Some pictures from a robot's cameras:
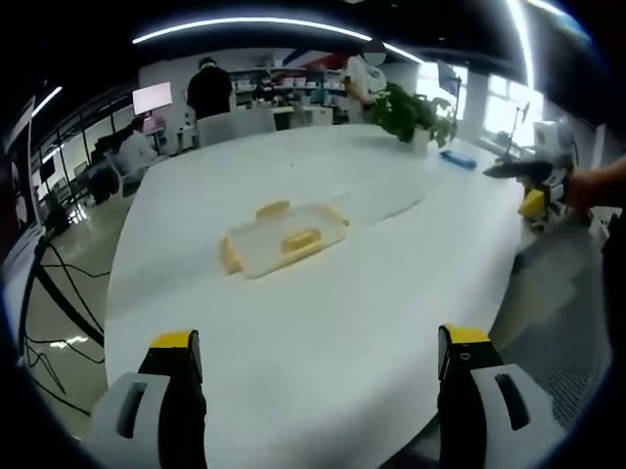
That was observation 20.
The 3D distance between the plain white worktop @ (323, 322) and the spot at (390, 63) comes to 21.9 ft.
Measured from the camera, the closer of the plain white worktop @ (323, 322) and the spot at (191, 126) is the plain white worktop @ (323, 322).
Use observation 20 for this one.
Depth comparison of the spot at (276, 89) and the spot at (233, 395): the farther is the spot at (276, 89).
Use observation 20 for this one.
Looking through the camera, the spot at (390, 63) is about 13.7 ft away.
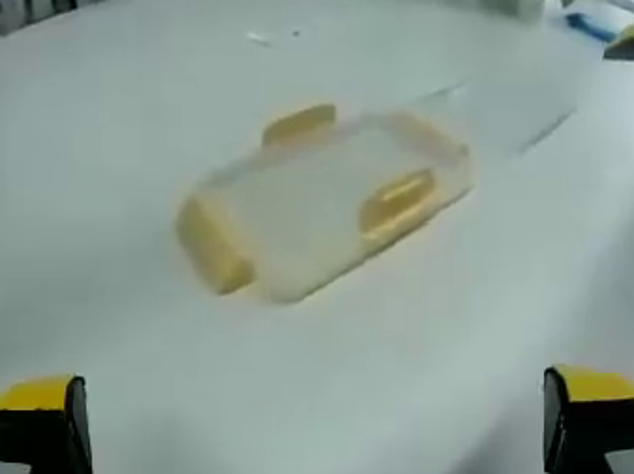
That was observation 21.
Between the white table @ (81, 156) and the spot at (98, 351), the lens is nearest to the spot at (98, 351).
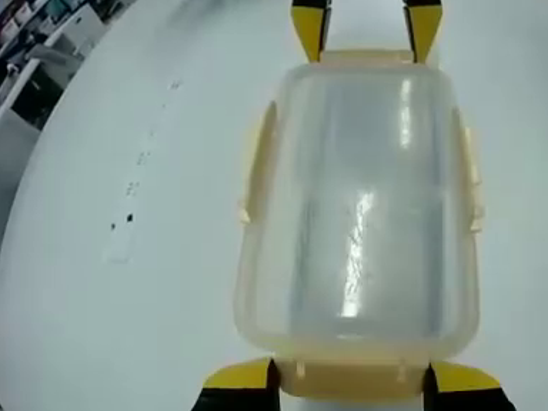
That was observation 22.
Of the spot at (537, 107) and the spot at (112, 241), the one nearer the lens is the spot at (537, 107).
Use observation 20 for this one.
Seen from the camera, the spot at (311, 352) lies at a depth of 0.6 ft.
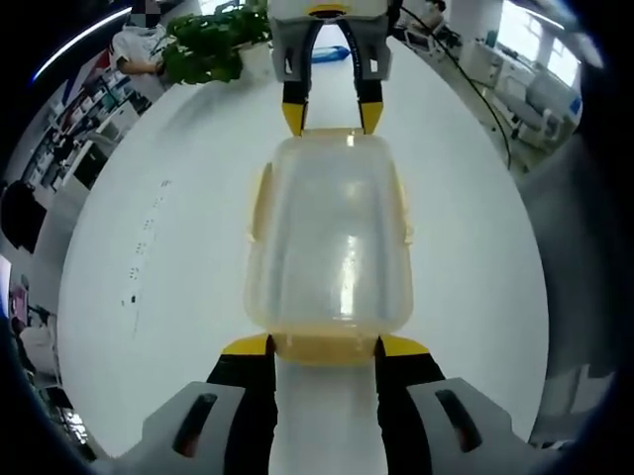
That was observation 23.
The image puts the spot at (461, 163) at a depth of 0.8 ft.
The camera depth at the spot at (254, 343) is 0.3 ft.
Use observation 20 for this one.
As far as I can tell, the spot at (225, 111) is 6.3 ft from the camera.
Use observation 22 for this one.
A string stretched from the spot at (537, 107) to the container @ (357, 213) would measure 0.8 ft.
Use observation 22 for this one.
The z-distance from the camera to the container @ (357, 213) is 0.7 ft.
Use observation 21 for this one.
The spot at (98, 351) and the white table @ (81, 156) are 0.6 ft apart.
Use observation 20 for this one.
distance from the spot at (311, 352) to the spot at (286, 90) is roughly 17.8 ft
